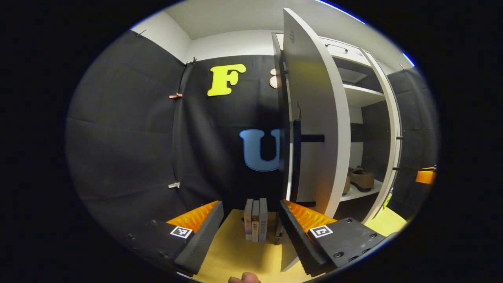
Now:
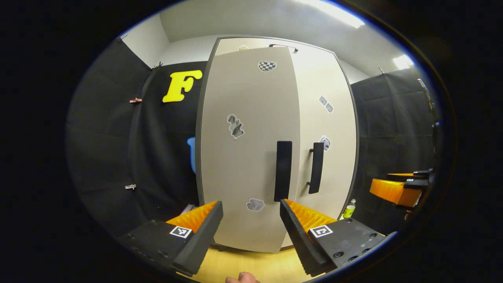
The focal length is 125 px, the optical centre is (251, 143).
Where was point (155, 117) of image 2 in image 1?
[200, 111]
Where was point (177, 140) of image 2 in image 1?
[228, 134]
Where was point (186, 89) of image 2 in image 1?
[232, 83]
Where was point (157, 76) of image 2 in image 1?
[195, 71]
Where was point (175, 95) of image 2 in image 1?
[220, 88]
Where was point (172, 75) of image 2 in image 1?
[212, 69]
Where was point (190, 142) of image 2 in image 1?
[243, 134]
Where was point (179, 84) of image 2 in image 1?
[223, 78]
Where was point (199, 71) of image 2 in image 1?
[242, 65]
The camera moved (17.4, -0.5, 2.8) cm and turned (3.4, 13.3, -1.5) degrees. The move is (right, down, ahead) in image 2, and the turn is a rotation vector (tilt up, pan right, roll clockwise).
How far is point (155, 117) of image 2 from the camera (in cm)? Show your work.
In image 1: (200, 111)
Lens distortion: too large to triangulate
Depth by eye ≈ 73.0 cm
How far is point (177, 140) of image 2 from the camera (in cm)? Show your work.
In image 1: (228, 134)
Lens distortion: too large to triangulate
Depth by eye ≈ 79.4 cm
